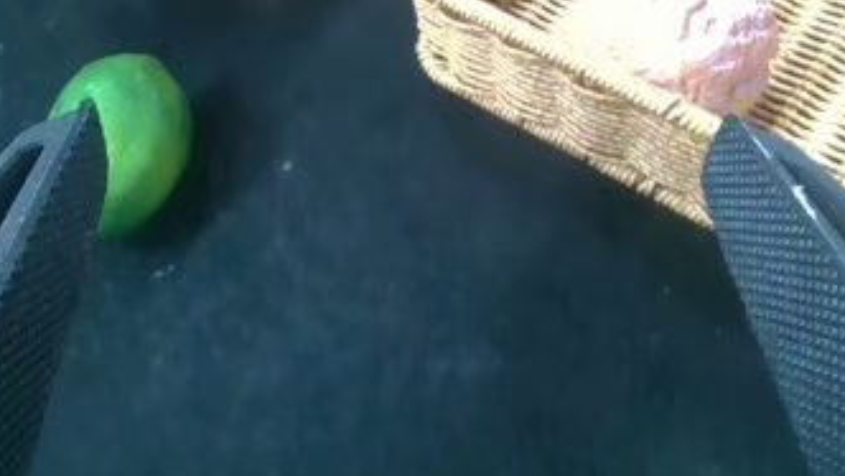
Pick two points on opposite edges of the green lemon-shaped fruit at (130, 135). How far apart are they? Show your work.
Real size ≈ 6.9 cm
Opposite edges: (100, 59), (159, 208)
Size in the image = √((159 - 100)² + (208 - 59)²) = 160 px
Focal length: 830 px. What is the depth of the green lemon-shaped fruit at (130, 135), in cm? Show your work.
Distance from the camera = focal length · real size / size in the image = 830 · 6.9 / 160 = 35.8 cm
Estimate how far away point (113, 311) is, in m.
0.362
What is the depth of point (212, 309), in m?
0.352
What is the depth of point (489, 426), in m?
0.303
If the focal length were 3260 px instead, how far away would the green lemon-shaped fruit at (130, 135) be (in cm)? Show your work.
Distance from the camera = focal length · real size / size in the image = 3260 · 6.9 / 160 = 140.6 cm
